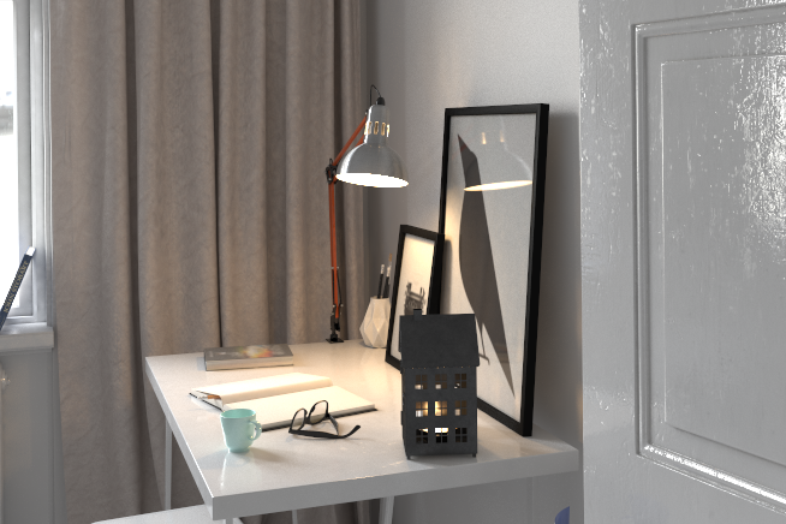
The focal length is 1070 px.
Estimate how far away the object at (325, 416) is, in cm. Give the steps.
Edges: (291, 418), (360, 426)
Physical span ~ 13.0 cm
Span in pixels = sqrt((360 - 291)**2 + (426 - 418)**2) = 69 px
Distance = focal length * physical span / span in pixels = 1070 * 13.0 / 69 = 201.6 cm
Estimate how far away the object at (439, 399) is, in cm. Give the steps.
Edges: (414, 399), (464, 399)
Physical span ~ 9.4 cm
Span in pixels = 464 - 414 = 50 px
Distance = focal length * physical span / span in pixels = 1070 * 9.4 / 50 = 201.2 cm
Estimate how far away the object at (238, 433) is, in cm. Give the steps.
Edges: (240, 408), (240, 453)
Physical span ~ 8.0 cm
Span in pixels = 453 - 408 = 45 px
Distance = focal length * physical span / span in pixels = 1070 * 8.0 / 45 = 190.2 cm
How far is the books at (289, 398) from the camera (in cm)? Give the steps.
Edges: (191, 391), (374, 408)
Physical span ~ 38.2 cm
Span in pixels = sqrt((374 - 191)**2 + (408 - 391)**2) = 184 px
Distance = focal length * physical span / span in pixels = 1070 * 38.2 / 184 = 222.1 cm
